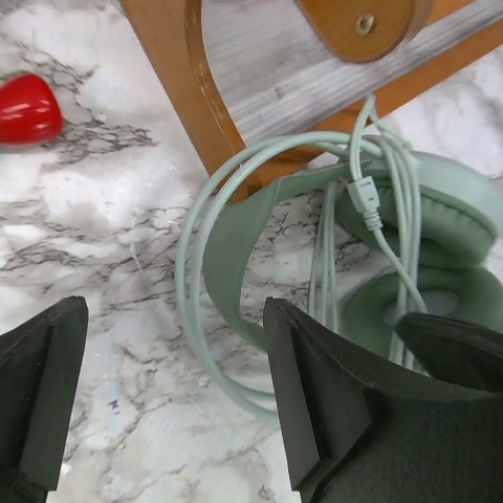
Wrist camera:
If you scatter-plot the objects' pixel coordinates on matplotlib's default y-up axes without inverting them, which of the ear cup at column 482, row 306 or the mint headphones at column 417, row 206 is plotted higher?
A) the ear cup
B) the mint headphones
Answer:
A) the ear cup
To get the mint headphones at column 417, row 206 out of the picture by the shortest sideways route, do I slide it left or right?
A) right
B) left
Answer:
A) right
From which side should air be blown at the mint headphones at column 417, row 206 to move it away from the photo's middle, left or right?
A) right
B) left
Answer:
B) left
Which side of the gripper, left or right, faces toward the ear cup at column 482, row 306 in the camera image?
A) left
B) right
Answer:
B) right
